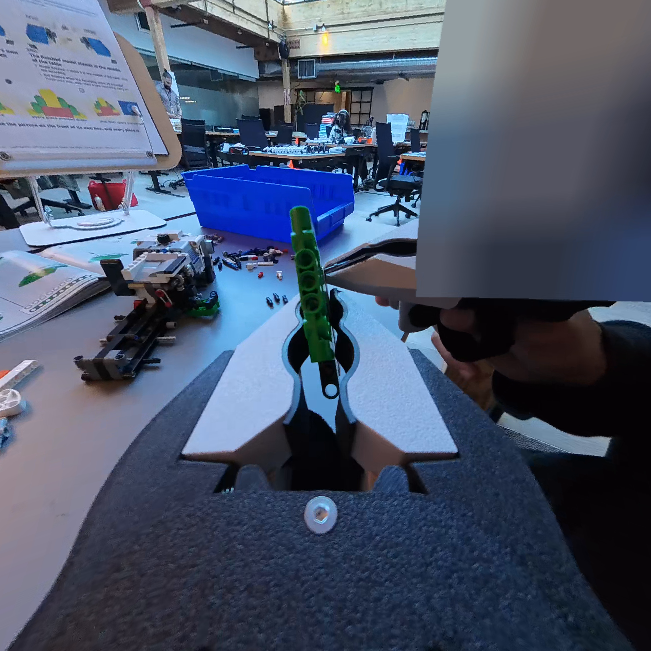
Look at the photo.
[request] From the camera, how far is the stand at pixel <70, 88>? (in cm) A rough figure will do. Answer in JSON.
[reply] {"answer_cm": 44}
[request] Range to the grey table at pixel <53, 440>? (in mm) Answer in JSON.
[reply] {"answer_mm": 189}
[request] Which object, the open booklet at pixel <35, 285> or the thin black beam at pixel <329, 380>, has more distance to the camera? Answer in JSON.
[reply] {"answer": "open booklet"}
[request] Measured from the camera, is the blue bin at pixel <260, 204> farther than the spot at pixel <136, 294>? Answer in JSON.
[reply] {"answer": true}
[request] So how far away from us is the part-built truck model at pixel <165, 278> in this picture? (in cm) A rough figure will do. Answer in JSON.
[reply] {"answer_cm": 27}
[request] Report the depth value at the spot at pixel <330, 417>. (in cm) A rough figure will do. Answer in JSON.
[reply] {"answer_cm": 21}
